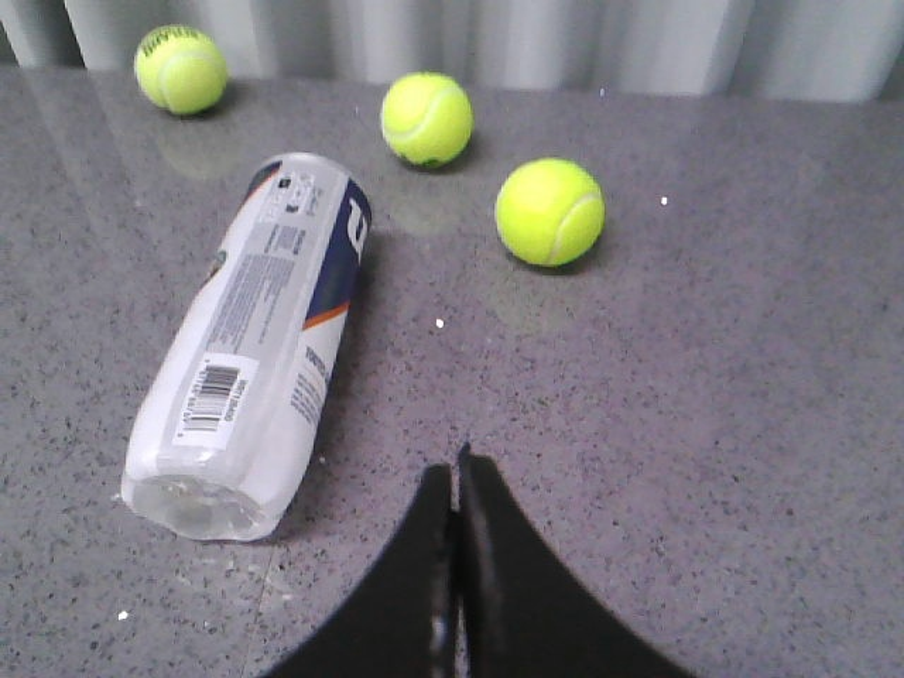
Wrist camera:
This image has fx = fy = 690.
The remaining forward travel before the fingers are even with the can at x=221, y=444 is 5.5 in.
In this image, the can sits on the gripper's left.
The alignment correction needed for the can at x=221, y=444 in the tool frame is 3.6 in to the left and 2.7 in down.
